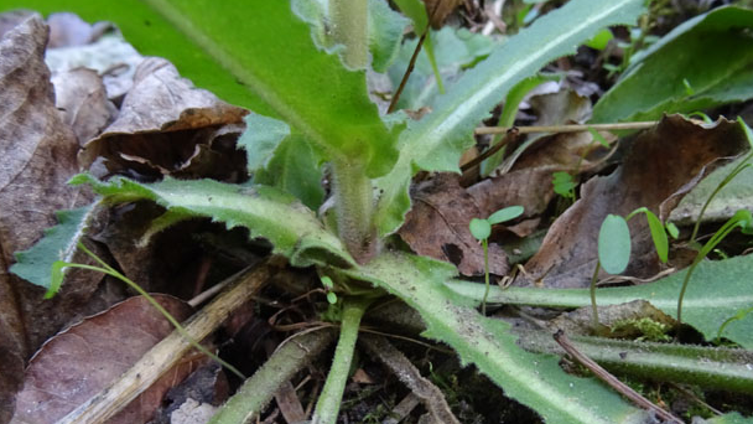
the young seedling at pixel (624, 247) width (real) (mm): 18
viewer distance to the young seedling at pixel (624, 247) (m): 0.20
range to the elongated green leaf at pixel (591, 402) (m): 0.19
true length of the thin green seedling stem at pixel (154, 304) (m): 0.06
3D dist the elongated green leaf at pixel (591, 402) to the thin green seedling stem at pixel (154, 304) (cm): 11
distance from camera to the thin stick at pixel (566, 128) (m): 0.26
